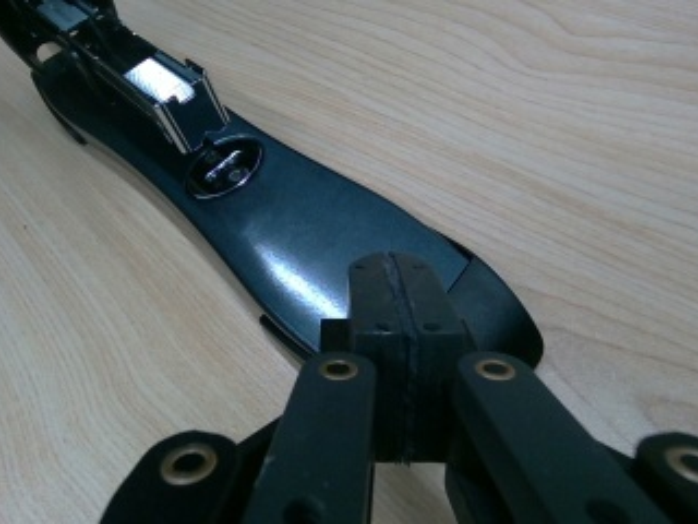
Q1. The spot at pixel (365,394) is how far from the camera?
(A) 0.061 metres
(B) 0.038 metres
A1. A

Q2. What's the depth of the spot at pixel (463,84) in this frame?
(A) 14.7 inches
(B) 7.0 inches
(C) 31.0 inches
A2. B

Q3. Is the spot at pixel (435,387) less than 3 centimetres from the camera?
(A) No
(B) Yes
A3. A

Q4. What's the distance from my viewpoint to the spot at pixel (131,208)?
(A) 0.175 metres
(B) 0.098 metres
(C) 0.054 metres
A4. A

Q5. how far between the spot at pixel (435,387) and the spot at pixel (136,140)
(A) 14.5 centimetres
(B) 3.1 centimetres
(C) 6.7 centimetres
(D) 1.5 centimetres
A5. A

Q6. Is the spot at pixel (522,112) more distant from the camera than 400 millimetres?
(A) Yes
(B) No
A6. B

